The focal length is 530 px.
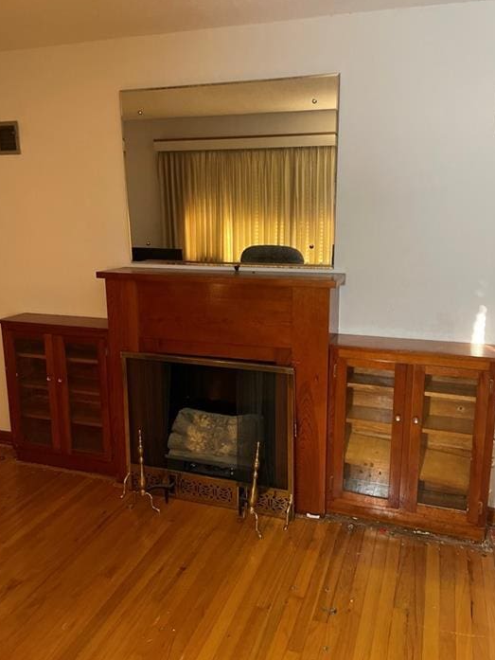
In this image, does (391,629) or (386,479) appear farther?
(386,479)

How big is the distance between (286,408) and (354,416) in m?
0.34

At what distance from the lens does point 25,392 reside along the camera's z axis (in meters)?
3.23

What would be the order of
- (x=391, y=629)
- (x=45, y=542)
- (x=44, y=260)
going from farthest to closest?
1. (x=44, y=260)
2. (x=45, y=542)
3. (x=391, y=629)

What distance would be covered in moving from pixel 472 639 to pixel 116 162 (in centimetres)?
274

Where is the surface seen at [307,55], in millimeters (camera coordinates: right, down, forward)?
(281, -1292, 2491)

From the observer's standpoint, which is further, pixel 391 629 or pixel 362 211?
pixel 362 211

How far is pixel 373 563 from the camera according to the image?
2326 mm

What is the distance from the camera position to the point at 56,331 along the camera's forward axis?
2974 millimetres

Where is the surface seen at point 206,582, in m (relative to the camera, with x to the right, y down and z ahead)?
(-0.17, 1.05, 2.21)

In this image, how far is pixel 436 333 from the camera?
2558mm

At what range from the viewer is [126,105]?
280cm

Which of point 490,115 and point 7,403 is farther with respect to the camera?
point 7,403

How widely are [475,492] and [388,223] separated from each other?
1.30 metres

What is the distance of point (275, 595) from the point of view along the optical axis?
214cm

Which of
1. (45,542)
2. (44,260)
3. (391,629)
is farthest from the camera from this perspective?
(44,260)

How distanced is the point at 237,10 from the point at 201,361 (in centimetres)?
162

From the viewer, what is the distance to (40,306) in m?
3.28

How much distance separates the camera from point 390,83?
241 centimetres

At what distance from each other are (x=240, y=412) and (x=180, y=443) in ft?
1.32

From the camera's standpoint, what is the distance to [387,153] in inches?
97.3

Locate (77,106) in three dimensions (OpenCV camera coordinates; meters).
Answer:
(-0.95, -1.24, 2.93)

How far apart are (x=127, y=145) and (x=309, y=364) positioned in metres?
1.53
